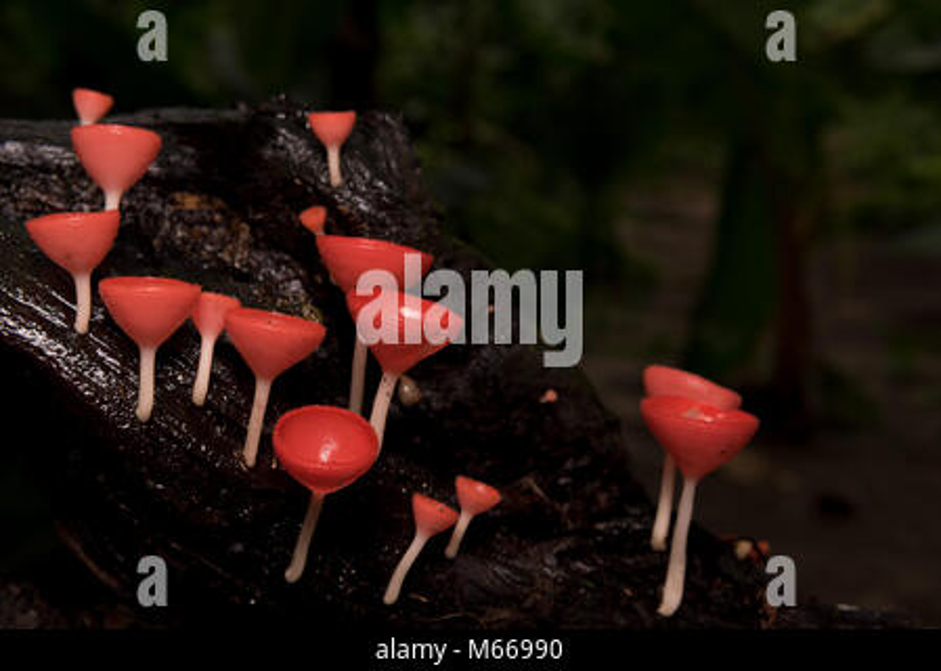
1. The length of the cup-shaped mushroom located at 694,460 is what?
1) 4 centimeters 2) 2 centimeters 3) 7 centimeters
1
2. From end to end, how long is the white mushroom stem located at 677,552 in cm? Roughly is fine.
3 centimeters
